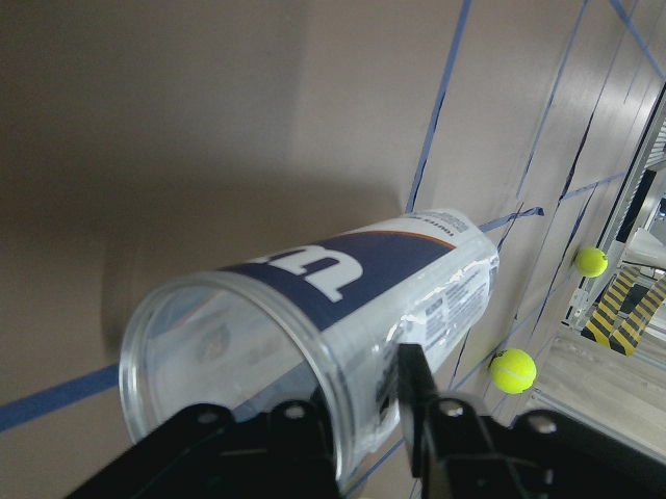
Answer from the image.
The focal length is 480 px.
Query: I want to know how far pixel 175,98 is from the camera. In m, please.
Result: 0.166
Query: I want to know how far pixel 333,405 is from the camera. In m, please.
Result: 0.127
Query: I want to know how far pixel 482,83 is from the camera. In m, please.
Result: 0.358
Query: I want to know how far pixel 230,479 is from the camera. In m, please.
Result: 0.094
Query: I want to know how far pixel 546,299 is from the camera. In m, please.
Result: 0.894
Query: I want to know how far pixel 391,66 is from the camera. In m, please.
Result: 0.263
Query: Now find how far pixel 546,299 is from pixel 336,204. In m, please.
Result: 0.745
